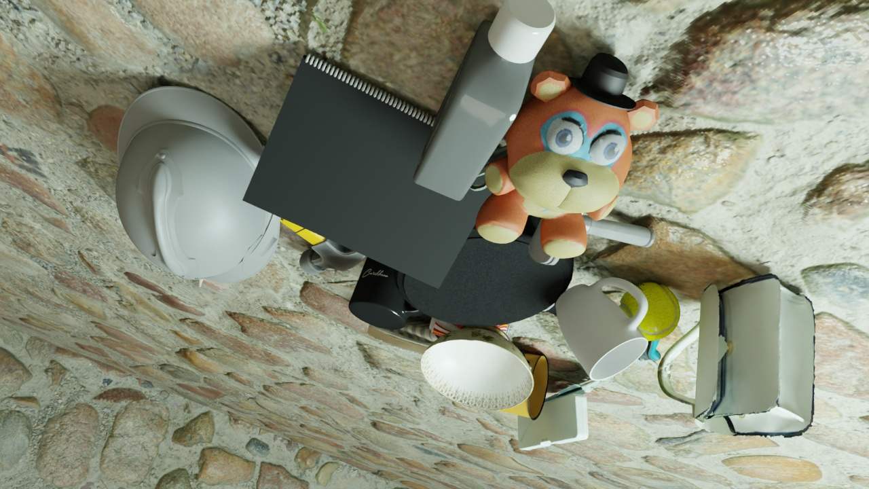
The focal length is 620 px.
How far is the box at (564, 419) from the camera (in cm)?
100.8
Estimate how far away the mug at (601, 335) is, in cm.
66.6
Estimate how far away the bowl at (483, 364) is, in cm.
81.1
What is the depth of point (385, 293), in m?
0.77
